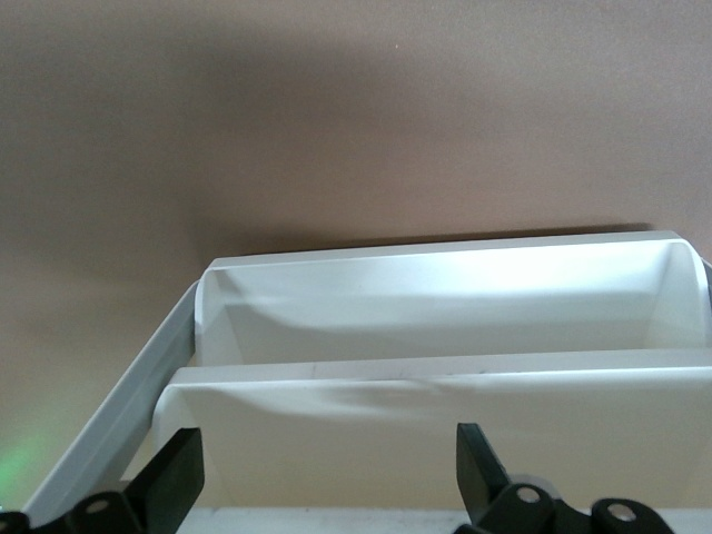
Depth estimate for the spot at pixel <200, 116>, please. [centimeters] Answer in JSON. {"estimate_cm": 21.6}
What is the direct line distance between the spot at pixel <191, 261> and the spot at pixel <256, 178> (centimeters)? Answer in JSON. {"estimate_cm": 7.2}
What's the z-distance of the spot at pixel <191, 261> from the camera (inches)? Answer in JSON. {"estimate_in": 10.4}
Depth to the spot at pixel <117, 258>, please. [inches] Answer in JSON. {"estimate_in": 10.4}
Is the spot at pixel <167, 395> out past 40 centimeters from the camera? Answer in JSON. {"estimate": false}
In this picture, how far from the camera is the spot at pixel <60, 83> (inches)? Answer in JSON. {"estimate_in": 8.3}
